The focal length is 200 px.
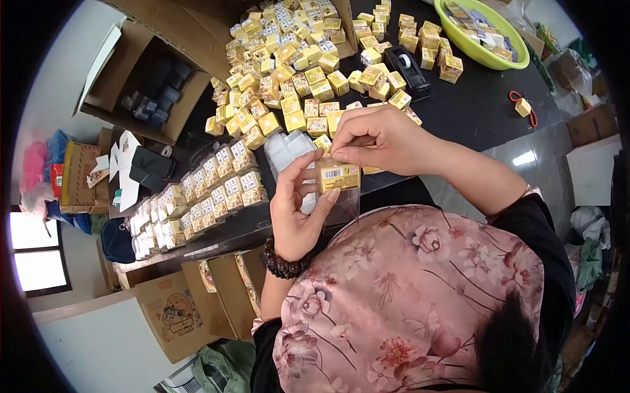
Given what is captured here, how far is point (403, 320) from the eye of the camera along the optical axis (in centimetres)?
16.5

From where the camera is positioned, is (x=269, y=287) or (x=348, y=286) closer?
(x=348, y=286)

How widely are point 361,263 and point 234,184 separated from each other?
389 millimetres

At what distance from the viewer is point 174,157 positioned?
24.72 inches

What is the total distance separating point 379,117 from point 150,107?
2.768ft

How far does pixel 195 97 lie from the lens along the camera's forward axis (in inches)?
23.28

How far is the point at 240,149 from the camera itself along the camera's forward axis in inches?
18.96

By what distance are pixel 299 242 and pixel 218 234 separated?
446 mm

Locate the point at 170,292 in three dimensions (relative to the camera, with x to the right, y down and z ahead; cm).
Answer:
(-93.0, 56.9, 89.7)

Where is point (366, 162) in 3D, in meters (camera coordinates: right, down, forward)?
(0.049, -0.040, 0.204)

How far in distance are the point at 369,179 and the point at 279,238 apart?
0.290 m

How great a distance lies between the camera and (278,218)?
0.763 ft

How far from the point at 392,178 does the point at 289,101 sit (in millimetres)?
319

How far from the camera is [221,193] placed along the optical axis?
1.626 ft

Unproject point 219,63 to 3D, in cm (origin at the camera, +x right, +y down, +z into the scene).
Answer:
(-27.7, -37.8, 40.4)

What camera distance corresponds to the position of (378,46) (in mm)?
405

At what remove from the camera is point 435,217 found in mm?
222

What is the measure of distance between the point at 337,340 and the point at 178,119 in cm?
88.1

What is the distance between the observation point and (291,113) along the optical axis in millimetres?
464
